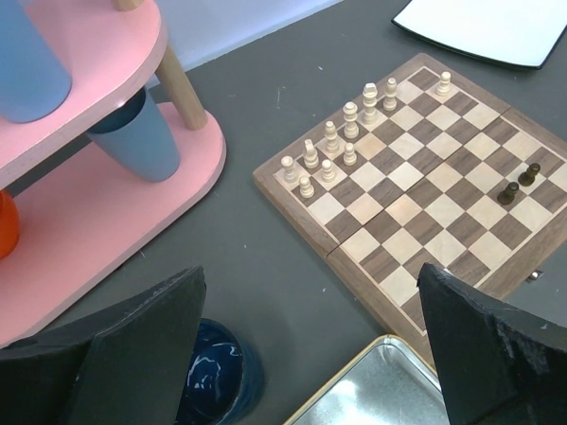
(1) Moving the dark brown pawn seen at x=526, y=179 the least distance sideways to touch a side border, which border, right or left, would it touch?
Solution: right
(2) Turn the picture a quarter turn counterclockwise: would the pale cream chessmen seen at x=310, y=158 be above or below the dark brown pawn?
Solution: below
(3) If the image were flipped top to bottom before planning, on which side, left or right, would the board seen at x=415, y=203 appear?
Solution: right
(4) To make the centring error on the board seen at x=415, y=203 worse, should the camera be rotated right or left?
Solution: left
